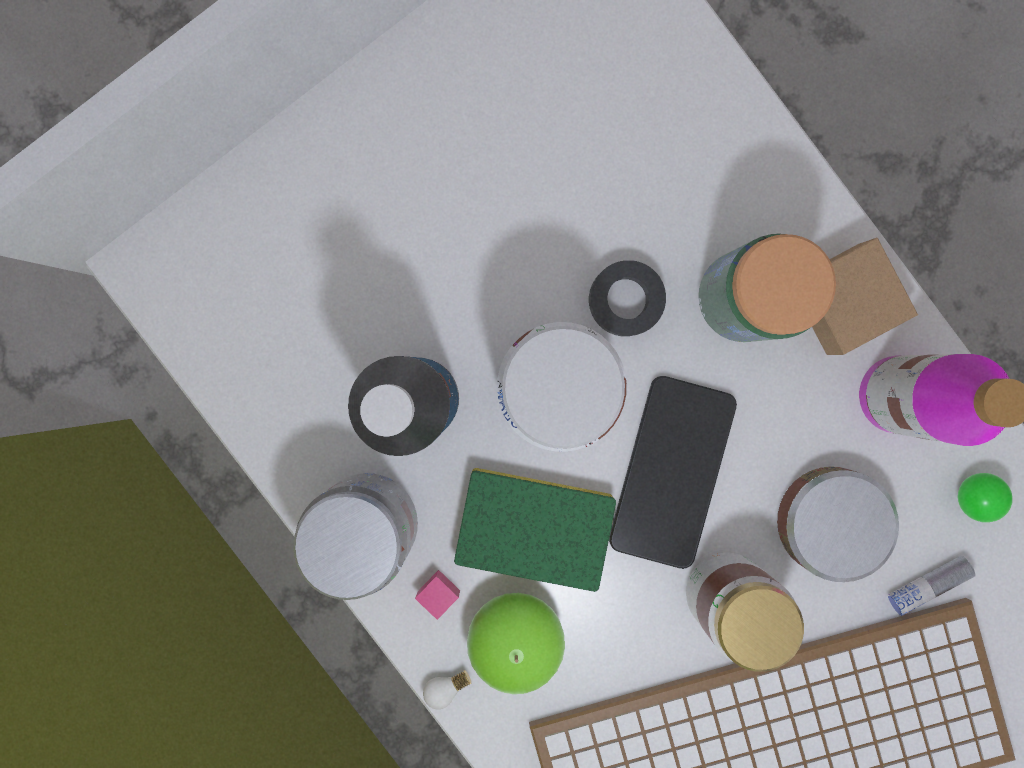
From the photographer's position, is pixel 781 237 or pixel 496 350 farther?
pixel 496 350

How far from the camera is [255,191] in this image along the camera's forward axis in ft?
2.446

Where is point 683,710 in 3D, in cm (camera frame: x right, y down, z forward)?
(13.3, 25.3, 73.8)

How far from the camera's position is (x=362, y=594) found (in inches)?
25.53

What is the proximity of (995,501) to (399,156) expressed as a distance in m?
0.523

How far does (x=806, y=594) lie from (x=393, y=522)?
13.31 inches

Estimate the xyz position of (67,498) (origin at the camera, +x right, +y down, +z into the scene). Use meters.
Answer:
(-0.526, 0.135, 1.129)

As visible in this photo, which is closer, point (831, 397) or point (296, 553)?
point (296, 553)

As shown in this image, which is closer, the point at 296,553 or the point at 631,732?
the point at 296,553

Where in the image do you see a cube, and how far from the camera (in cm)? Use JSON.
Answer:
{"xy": [437, 594], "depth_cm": 72.9}

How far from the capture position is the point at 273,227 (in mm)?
746

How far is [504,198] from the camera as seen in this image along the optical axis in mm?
746

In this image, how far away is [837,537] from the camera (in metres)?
0.718

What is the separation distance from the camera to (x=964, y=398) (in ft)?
1.996

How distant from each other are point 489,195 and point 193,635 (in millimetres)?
731

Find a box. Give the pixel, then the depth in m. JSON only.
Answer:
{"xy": [863, 299], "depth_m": 0.709}

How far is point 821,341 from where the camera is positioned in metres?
0.744

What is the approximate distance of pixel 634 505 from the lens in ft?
2.439

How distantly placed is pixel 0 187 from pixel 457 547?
392mm
